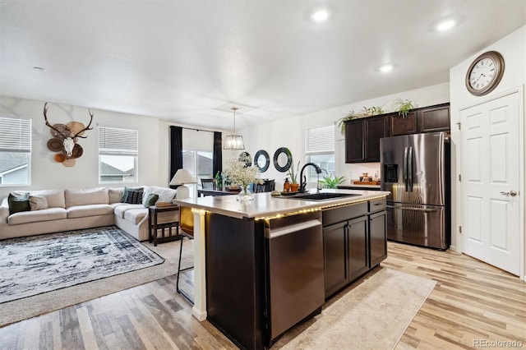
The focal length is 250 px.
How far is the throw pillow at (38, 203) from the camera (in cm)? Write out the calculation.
Opposite edges: (29, 203), (47, 203)
Real span ≈ 35.4 cm
Apparent span = 47 - 29 = 18 px
Depth = focal length * real span / apparent span = 250 * 35.4 / 18 = 491.7 cm
